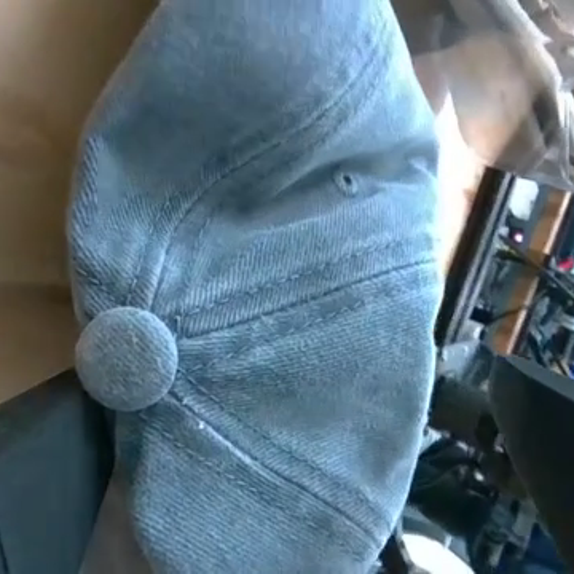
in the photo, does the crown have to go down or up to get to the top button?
Down.
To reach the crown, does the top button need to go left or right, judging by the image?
Right.
